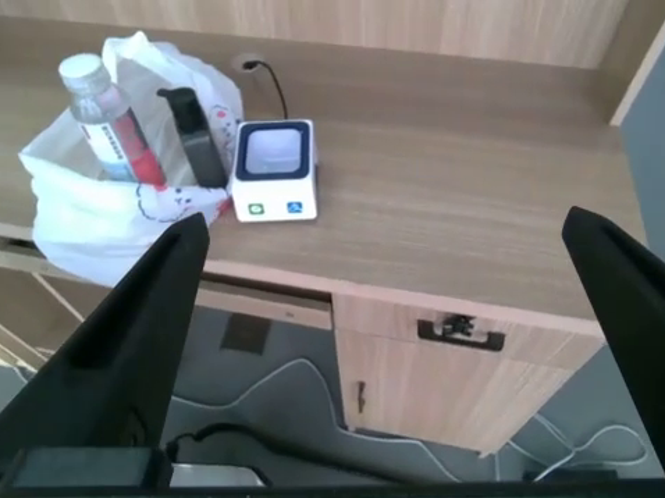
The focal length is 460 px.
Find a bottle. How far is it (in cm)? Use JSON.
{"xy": [103, 113], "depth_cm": 44.1}
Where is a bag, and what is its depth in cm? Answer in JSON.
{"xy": [103, 217], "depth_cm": 45.4}
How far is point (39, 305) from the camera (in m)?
1.100
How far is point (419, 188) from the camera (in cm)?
58.8
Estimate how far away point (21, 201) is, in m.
0.573
